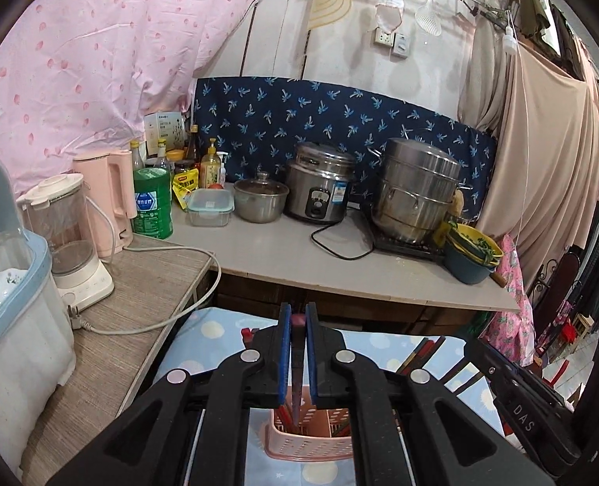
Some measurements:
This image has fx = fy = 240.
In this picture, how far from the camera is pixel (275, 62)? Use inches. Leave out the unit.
34.5
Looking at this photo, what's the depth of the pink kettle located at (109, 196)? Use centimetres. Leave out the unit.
39.9
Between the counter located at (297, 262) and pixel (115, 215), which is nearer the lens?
pixel (115, 215)
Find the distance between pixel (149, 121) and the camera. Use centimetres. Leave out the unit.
69.9
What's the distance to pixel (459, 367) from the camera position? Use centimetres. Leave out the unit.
15.4
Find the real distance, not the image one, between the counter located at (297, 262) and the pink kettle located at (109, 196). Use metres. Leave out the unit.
0.495
